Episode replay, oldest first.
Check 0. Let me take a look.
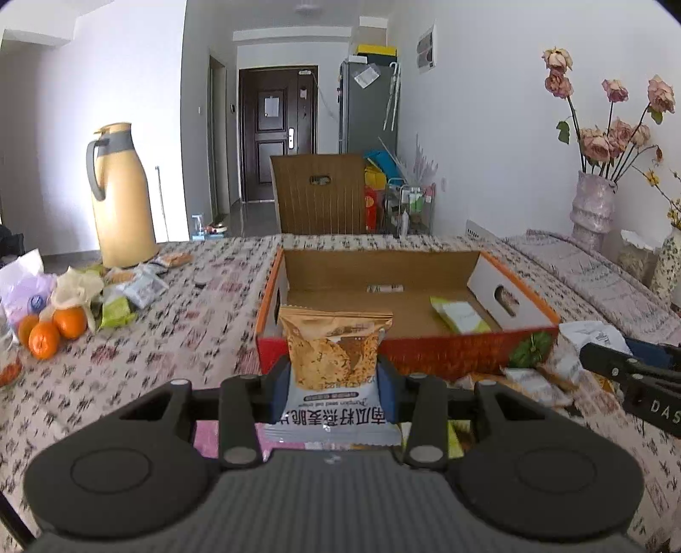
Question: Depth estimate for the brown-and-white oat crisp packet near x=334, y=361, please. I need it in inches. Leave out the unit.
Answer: 4.9

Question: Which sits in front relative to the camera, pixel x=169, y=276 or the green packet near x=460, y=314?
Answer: green packet near x=460, y=314

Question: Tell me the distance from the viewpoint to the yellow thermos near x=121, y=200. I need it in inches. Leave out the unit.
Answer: 20.8

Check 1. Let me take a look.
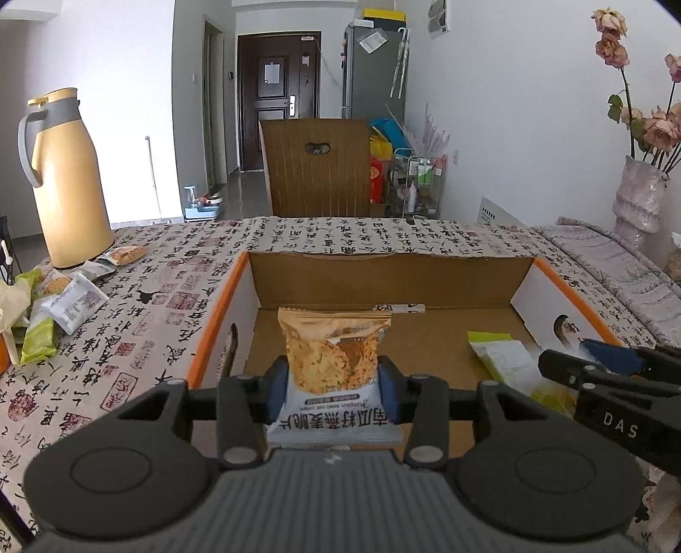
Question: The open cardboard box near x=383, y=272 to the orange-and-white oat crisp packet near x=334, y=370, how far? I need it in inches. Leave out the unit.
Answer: 8.2

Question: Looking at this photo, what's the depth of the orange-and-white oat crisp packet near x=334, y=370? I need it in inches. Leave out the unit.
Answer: 4.9

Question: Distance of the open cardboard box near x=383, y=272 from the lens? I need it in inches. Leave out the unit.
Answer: 12.7

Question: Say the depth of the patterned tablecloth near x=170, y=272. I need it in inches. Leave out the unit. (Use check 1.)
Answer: 15.8

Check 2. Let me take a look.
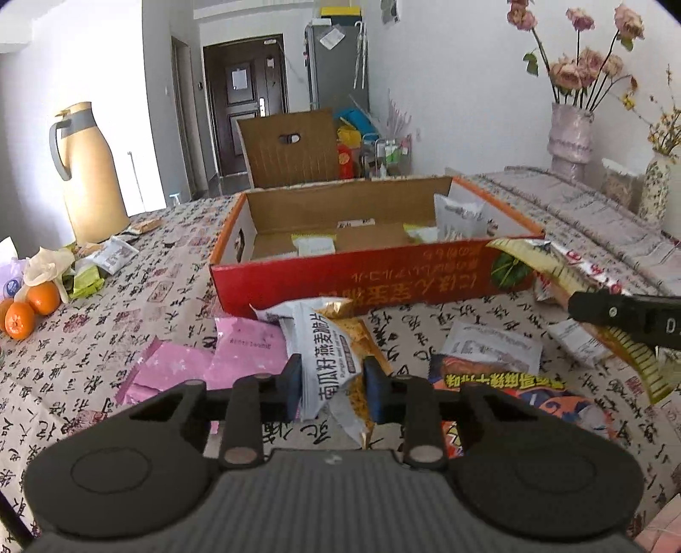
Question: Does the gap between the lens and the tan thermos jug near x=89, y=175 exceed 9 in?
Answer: yes

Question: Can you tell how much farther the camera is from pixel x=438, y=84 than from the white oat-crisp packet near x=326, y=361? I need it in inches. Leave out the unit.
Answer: 50.7

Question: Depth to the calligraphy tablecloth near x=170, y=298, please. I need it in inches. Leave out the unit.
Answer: 13.3

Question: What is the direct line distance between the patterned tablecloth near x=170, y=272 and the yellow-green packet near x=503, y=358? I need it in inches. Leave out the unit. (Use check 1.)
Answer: 16.4

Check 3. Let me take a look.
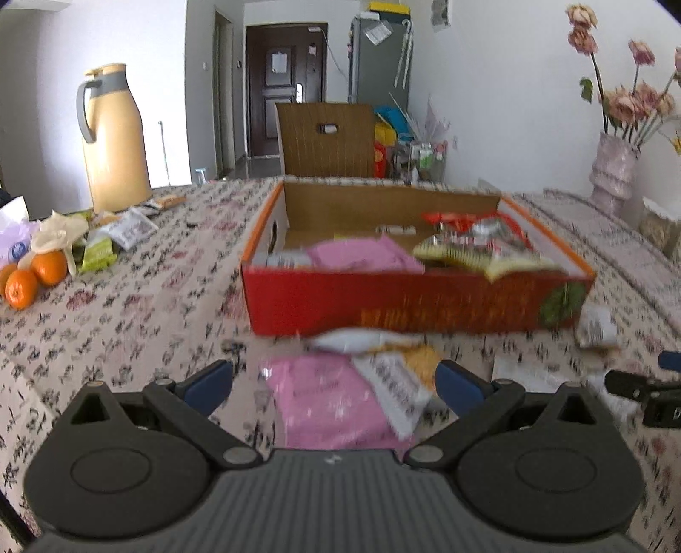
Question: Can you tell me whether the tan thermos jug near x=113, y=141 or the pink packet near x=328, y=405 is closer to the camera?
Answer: pink packet

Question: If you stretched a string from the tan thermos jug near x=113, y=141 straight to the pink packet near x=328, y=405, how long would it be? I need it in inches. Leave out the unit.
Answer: 23.8

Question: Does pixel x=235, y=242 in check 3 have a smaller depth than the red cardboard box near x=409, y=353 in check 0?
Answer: no

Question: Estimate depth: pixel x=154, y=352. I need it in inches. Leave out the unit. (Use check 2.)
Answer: 9.2

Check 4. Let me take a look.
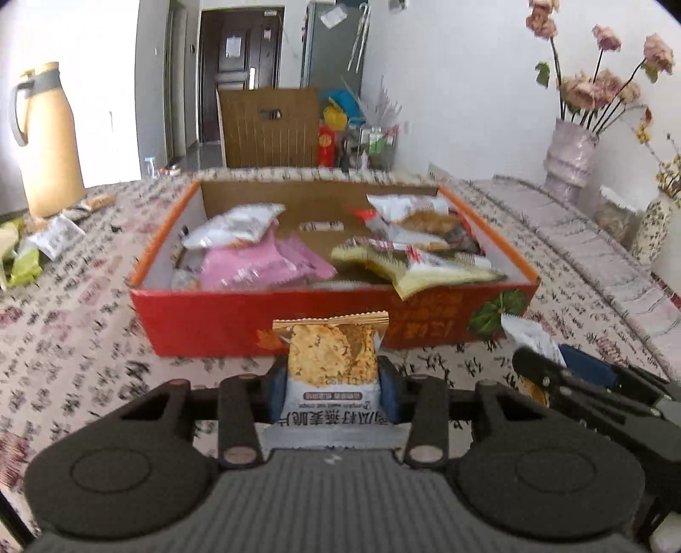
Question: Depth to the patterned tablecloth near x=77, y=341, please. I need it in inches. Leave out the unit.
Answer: 8.6

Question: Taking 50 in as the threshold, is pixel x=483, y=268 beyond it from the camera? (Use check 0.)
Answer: no

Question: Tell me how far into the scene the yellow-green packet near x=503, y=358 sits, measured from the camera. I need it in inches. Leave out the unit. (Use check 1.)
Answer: 9.8

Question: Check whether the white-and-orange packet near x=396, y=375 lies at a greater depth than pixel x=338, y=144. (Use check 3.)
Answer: no

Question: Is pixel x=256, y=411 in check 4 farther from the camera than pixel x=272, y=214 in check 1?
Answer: no

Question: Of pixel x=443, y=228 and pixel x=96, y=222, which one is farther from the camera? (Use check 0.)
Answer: pixel x=443, y=228

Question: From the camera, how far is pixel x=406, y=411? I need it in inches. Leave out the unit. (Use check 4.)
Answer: 3.8

